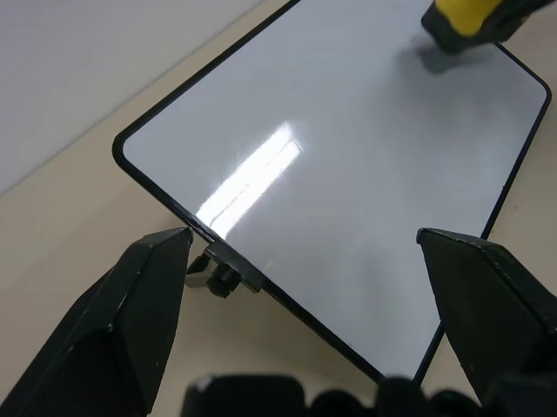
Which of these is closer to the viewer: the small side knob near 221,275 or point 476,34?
In the comparison between the small side knob near 221,275 and point 476,34, the closer to the camera is the small side knob near 221,275.
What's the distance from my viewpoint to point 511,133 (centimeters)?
The estimated depth of point 511,133 from the camera is 24.7 cm.
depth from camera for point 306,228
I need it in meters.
Point 306,228 lies at roughly 0.179 m from the camera.
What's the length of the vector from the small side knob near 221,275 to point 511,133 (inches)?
The distance of the small side knob near 221,275 from point 511,133 is about 9.1 in.
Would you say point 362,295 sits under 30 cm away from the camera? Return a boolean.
true
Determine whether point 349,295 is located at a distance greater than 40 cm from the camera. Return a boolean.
false
